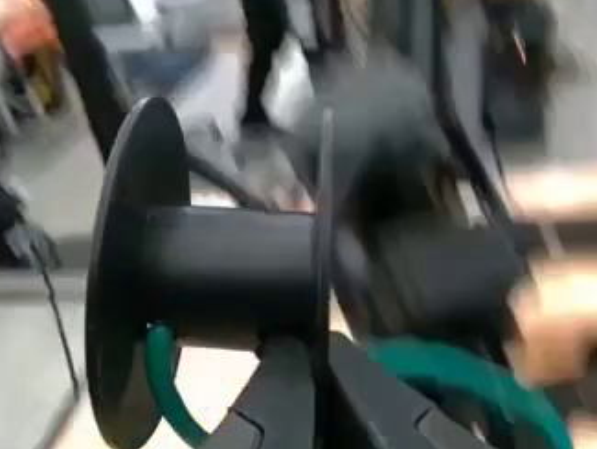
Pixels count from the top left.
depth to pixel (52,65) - 3.756 m
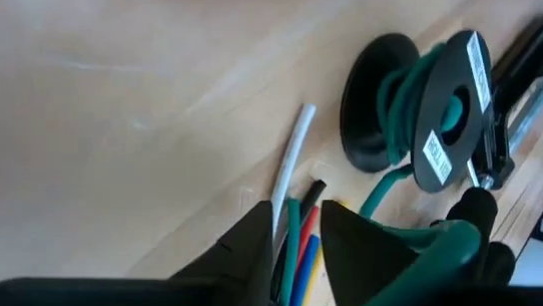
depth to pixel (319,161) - 0.143 m
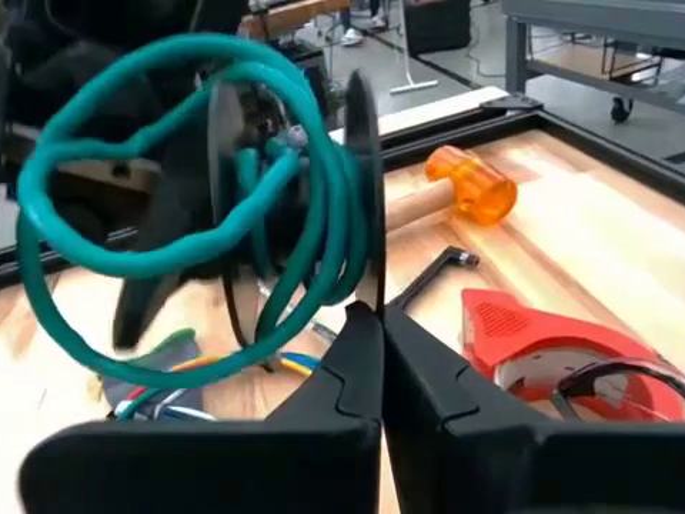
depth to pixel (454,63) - 3.454 m
